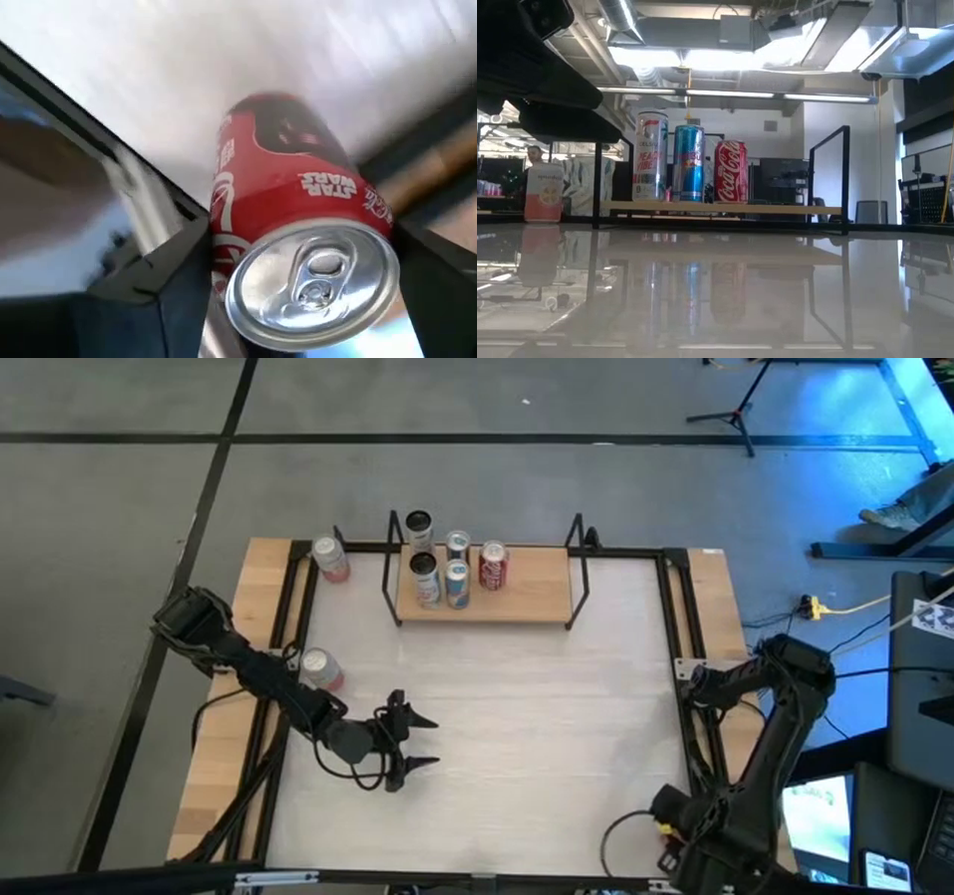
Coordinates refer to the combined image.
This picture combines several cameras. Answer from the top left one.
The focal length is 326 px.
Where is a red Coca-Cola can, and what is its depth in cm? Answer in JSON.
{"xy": [290, 198], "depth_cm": 8.4}
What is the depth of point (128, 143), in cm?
19.9
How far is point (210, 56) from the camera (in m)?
0.18
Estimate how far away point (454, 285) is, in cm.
7.0
